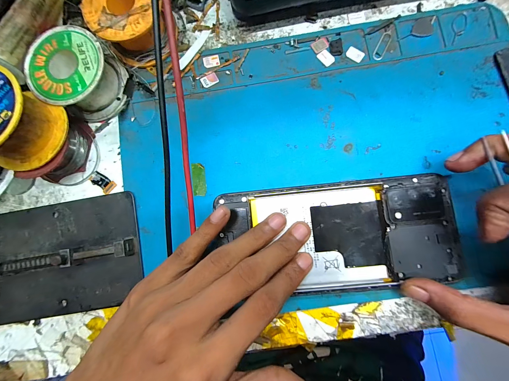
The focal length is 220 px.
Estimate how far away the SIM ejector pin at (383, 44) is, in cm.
16.2
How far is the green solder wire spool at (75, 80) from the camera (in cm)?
15.4
